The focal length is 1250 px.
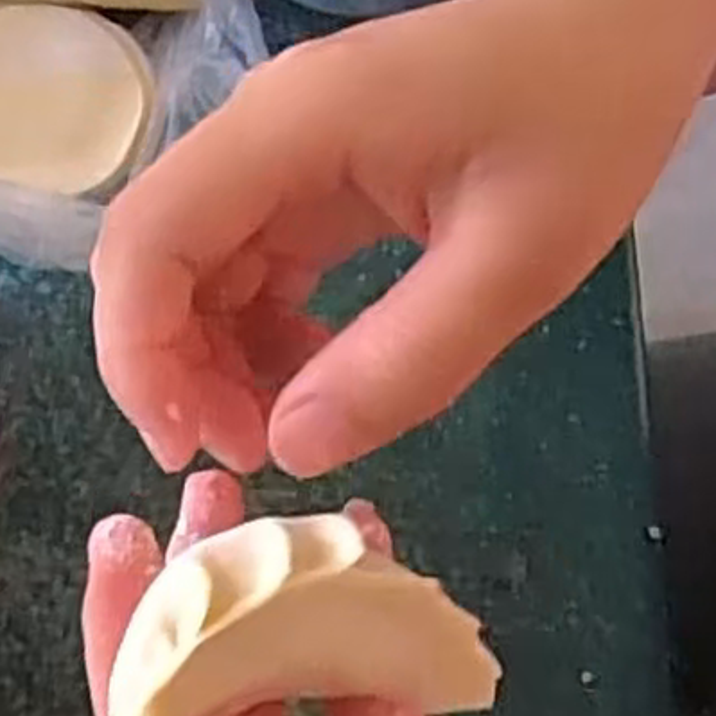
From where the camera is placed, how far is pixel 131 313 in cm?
20.4

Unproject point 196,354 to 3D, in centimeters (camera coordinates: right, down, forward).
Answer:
(-3.0, -0.1, 23.2)

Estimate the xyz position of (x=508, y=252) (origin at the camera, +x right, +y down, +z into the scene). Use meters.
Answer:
(0.024, -0.017, 0.204)

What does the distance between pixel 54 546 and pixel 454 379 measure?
0.228m

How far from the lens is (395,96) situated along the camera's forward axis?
201 millimetres

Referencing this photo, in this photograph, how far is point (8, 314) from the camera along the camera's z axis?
423 millimetres

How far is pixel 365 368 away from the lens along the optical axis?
20.6 centimetres

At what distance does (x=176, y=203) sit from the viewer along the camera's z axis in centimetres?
20.2

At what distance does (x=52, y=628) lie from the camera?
390 mm

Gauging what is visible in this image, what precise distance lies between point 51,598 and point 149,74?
18.5cm

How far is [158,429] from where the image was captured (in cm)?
21.0

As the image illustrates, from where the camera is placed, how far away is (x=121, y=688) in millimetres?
201

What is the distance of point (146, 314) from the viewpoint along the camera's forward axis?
205 mm

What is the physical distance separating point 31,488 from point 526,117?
255 millimetres

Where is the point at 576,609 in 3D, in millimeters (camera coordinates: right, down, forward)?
(66, 75, 400)
